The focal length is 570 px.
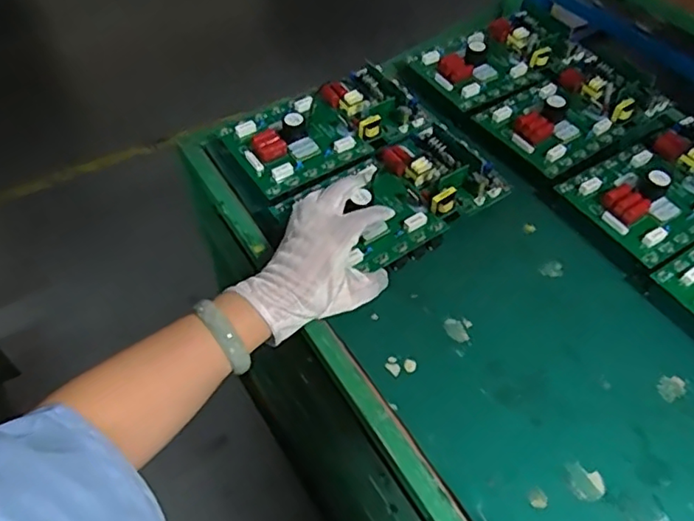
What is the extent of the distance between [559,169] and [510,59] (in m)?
0.20

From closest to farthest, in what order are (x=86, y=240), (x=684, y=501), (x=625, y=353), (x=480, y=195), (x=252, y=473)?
(x=684, y=501) < (x=625, y=353) < (x=480, y=195) < (x=252, y=473) < (x=86, y=240)

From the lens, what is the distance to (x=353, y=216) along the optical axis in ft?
1.71

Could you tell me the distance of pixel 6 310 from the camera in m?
1.27

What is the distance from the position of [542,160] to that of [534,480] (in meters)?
0.34

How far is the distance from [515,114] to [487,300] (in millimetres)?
247

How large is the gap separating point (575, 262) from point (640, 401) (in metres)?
0.15

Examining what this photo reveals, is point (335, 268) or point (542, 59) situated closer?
point (335, 268)

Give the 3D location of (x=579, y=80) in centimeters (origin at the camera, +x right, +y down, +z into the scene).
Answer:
(28.8, -22.3, 69.8)

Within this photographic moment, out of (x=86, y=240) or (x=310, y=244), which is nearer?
(x=310, y=244)

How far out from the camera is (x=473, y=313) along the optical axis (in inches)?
21.26

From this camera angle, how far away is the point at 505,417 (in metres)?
0.48

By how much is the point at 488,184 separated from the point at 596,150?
147mm

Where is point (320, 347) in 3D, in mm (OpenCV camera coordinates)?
(-23, 76, 496)

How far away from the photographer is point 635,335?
0.53m

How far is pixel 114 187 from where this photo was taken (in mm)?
1509

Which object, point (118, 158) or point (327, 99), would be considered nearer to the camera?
point (327, 99)

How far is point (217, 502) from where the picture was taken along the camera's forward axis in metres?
1.02

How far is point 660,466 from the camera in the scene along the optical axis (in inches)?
18.05

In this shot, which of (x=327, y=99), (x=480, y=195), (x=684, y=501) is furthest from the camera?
(x=327, y=99)

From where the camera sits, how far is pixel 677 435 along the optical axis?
474mm

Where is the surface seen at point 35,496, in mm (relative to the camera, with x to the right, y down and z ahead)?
(-124, 93, 228)

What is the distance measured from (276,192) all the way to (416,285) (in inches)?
6.77
